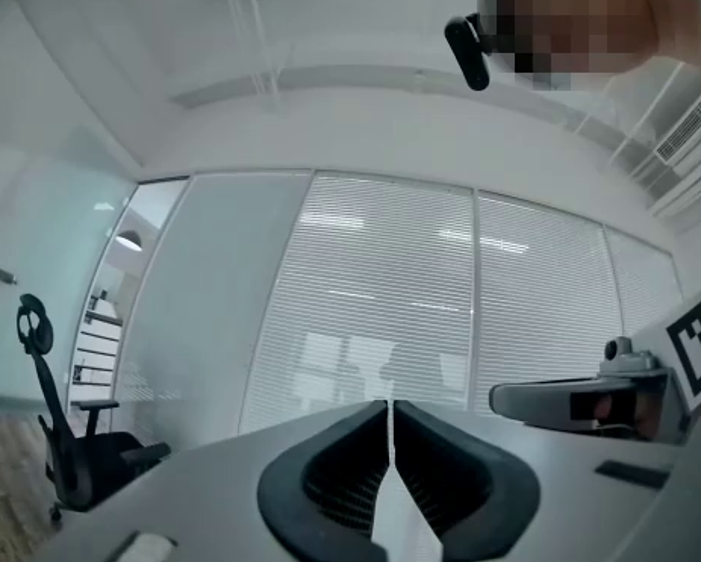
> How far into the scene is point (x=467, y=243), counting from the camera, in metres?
Approx. 1.222 m
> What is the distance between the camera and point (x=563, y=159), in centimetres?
Approx. 135.7 cm
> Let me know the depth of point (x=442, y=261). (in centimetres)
Approx. 120.1 cm
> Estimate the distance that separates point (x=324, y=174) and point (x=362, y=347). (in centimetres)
Approx. 118.2 cm
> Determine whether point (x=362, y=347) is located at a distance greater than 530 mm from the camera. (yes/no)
Yes
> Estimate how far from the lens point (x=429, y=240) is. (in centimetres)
Approx. 126.0 cm
